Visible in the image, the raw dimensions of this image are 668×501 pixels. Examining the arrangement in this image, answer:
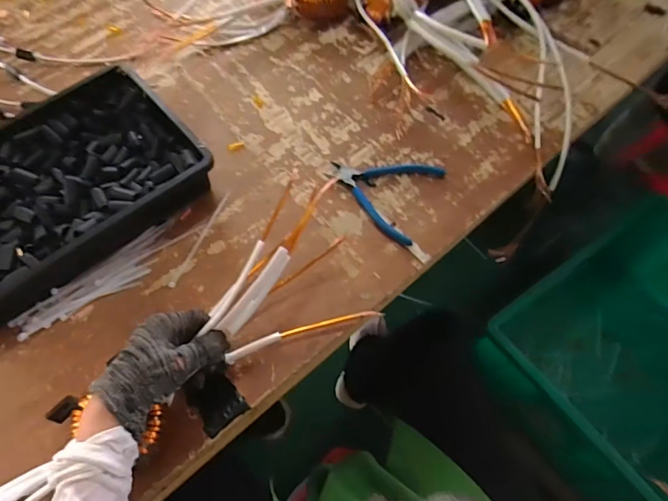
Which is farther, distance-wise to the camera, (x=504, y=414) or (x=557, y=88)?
(x=504, y=414)

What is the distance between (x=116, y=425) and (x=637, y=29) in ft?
2.880

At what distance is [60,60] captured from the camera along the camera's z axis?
0.676m

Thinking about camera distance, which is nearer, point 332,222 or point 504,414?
point 332,222

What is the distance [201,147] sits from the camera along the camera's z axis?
52.4 centimetres

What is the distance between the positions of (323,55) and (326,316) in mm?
436

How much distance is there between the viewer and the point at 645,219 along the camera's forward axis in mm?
1077

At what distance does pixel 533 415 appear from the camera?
995mm

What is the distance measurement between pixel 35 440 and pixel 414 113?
610 mm

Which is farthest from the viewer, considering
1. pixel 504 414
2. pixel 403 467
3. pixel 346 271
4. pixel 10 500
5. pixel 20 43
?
pixel 504 414

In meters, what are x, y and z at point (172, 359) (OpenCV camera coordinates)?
(-0.140, 0.094, 0.362)

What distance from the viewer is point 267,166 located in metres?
0.588

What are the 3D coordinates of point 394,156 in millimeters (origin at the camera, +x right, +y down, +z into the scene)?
(81, -127, 594)

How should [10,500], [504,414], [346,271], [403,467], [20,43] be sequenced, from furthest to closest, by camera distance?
1. [504,414]
2. [20,43]
3. [403,467]
4. [346,271]
5. [10,500]

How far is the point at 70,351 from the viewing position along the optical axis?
18.34 inches

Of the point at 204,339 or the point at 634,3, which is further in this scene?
the point at 634,3

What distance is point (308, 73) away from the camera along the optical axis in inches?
26.29

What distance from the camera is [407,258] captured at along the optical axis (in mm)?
520

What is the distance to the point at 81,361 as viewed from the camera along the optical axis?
0.462 m

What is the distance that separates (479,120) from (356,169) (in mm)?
197

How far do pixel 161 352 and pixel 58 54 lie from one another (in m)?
0.610

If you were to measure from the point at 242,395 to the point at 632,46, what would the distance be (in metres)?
0.741

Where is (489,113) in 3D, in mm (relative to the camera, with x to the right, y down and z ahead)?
(219, -194, 631)
